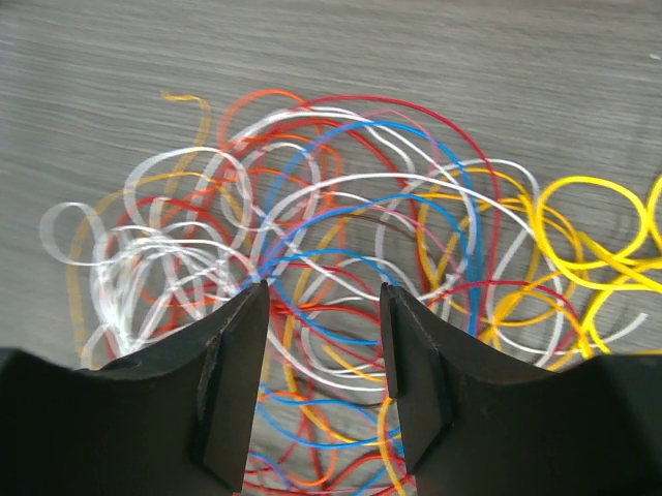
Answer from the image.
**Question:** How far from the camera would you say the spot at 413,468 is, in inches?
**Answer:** I'd say 4.0 inches.

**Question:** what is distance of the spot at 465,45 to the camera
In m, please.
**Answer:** The camera is 0.224 metres from the spot at 465,45.

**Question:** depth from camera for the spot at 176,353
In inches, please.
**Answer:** The depth is 3.2 inches.

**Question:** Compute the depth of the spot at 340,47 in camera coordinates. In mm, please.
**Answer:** I'd say 243 millimetres.

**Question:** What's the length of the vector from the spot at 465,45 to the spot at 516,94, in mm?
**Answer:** ~40 millimetres

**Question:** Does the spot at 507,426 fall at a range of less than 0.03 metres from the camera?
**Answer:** no

